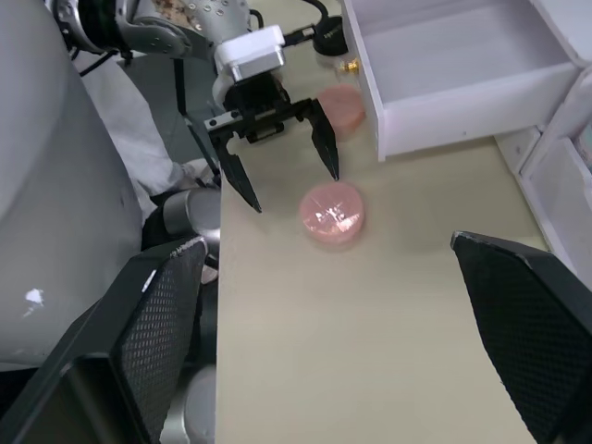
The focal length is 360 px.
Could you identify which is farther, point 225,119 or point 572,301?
point 225,119

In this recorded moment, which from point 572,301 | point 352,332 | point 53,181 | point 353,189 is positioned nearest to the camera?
point 572,301

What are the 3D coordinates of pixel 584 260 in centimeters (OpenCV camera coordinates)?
(18.7, 2.7, 23.1)

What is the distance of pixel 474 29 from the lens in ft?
0.938

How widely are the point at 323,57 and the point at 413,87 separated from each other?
0.146 metres

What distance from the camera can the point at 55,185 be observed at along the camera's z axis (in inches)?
8.80

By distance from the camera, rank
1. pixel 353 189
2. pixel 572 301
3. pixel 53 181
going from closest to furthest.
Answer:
pixel 572 301 → pixel 53 181 → pixel 353 189

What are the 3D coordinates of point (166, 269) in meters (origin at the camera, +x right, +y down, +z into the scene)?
(-0.026, 0.010, 0.073)

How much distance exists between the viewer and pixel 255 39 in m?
0.233

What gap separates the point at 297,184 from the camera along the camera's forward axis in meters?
0.330

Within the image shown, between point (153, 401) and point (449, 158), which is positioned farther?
point (449, 158)

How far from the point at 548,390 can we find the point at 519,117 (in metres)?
0.218

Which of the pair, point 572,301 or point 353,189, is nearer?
point 572,301

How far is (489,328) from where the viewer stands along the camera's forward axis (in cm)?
8.5

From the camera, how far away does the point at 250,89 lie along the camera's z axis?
0.972 feet

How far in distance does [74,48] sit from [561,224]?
0.439 metres

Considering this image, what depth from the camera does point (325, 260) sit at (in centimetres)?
29.2

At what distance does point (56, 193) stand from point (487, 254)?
241 mm

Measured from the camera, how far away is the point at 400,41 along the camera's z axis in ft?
0.957

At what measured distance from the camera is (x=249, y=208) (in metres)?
0.327

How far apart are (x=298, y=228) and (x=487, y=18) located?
8.96 inches

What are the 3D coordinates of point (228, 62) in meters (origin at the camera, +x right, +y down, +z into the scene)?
(-0.044, -0.102, 0.237)

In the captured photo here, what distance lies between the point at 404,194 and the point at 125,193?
0.243 metres
